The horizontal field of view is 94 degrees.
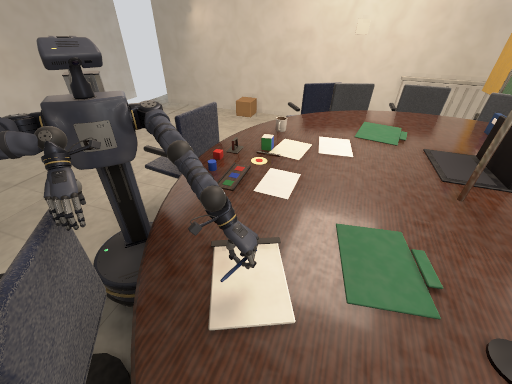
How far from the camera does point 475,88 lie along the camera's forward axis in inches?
138.61

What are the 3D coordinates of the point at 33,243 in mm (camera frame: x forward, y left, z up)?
(621, 574, -133)

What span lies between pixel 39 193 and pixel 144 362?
2657 millimetres

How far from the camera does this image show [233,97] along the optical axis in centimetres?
480.9

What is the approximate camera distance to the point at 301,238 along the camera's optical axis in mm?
942

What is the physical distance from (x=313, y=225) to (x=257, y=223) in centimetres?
23.4

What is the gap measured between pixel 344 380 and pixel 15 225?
2.67m

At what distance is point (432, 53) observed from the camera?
11.534ft

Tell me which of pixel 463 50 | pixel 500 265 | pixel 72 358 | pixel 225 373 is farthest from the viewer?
pixel 463 50

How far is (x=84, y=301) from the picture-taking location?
0.81 meters

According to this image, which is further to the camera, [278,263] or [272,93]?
[272,93]

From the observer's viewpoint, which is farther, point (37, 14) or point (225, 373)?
point (37, 14)

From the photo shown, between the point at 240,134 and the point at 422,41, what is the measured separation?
3482 millimetres

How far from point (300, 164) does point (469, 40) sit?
12.451 ft

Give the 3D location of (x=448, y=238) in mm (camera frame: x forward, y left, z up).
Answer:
(958, -767, -185)

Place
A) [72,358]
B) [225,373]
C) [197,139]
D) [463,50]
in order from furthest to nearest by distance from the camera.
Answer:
[463,50], [197,139], [72,358], [225,373]

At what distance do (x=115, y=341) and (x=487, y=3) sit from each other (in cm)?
525.2

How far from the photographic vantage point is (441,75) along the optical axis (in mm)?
3617

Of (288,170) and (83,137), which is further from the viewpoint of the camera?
(288,170)

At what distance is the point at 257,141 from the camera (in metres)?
1.73

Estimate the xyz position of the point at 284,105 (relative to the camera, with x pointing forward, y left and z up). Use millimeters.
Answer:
(4580, -543, 1647)

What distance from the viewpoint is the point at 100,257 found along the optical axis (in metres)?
1.44

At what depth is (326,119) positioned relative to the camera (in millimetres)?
2177
